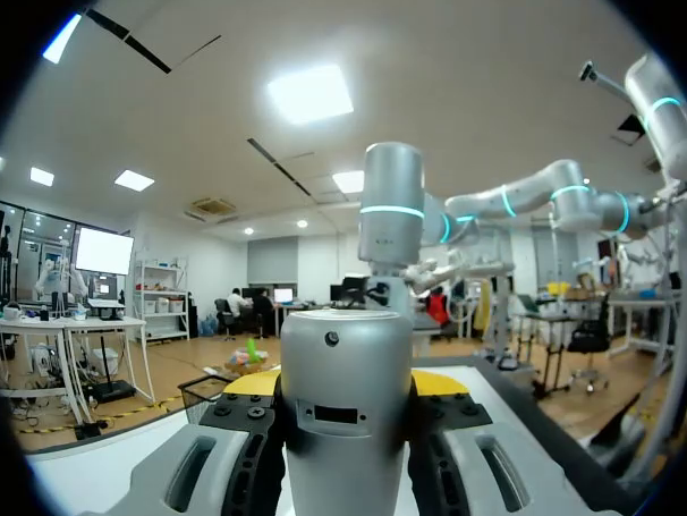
Does the point at [237, 184] lie beyond 30 feet of the camera? Return JSON. Answer: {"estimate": false}
Does the point at [153, 187] lie beyond 4 feet of the camera? Return JSON. Answer: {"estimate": true}
Does the point at [185, 349] lie beyond 5 feet of the camera? Return JSON. Answer: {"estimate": true}
Does the point at [264, 361] lie beyond 3.9 feet of the camera? Return JSON. Answer: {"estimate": true}
Does the point at [493, 195] lie beyond 4 feet of the camera? Return JSON. Answer: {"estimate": false}
Does the point at [553, 319] lie beyond 8 feet of the camera? Return JSON. Answer: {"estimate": false}
